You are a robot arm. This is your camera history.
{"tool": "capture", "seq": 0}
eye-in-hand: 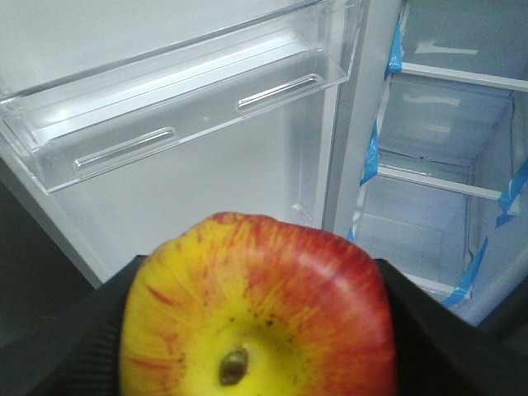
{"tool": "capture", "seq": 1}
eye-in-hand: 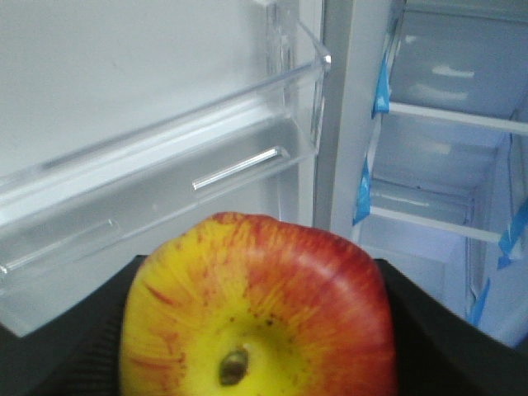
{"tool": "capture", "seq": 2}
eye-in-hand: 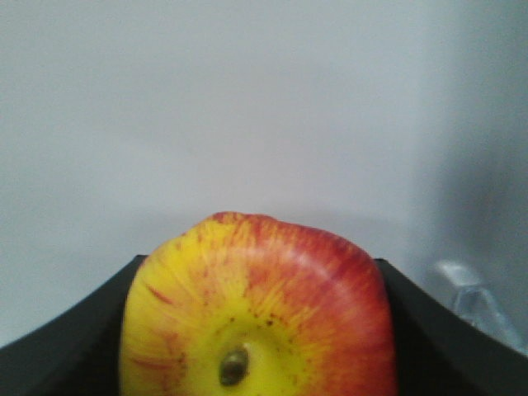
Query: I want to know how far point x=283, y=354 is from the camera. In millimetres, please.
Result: 88
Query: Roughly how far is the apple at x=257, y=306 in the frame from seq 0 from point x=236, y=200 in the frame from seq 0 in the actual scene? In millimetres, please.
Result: 474
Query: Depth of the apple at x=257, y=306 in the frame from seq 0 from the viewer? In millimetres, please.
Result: 94
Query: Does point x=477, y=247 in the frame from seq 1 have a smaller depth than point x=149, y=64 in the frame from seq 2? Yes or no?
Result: No
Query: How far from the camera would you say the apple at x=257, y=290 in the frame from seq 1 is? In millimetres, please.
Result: 98
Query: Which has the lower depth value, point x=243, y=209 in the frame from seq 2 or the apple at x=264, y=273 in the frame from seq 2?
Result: apple at x=264, y=273 in the frame from seq 2
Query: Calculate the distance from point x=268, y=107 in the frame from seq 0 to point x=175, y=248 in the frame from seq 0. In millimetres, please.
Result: 273
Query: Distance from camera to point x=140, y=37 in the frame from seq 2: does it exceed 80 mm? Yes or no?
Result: Yes
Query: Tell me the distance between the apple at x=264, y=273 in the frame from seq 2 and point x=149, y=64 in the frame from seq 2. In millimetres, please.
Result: 91
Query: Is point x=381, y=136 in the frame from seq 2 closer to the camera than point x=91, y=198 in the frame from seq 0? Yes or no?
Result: Yes
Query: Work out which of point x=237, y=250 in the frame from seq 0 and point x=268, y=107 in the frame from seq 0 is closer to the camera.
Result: point x=237, y=250 in the frame from seq 0
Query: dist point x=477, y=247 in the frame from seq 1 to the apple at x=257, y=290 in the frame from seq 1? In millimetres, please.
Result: 1138
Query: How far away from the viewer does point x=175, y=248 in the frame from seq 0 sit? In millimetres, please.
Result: 95
